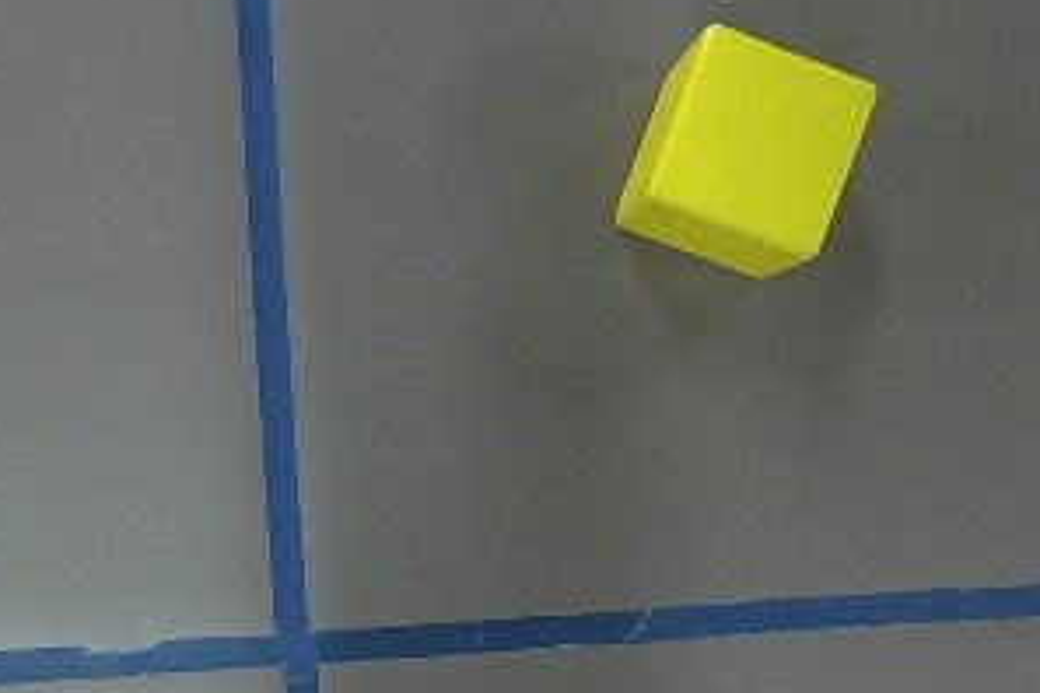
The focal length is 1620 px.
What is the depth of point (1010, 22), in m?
0.484
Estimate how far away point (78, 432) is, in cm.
48.3
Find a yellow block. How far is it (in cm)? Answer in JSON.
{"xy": [747, 155], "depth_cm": 43.6}
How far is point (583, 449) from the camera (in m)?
0.487
